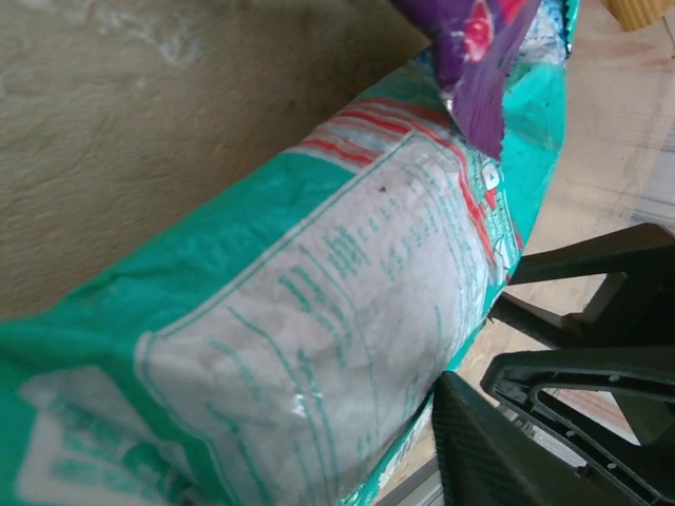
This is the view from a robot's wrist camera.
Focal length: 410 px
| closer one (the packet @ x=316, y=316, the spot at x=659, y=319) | The packet @ x=316, y=316 |
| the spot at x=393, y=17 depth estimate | 102 millimetres |
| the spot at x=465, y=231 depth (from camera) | 78 millimetres |
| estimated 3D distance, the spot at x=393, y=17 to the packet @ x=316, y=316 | 82 millimetres |
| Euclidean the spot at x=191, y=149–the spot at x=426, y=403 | 69 millimetres |
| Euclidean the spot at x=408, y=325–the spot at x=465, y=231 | 22 millimetres |
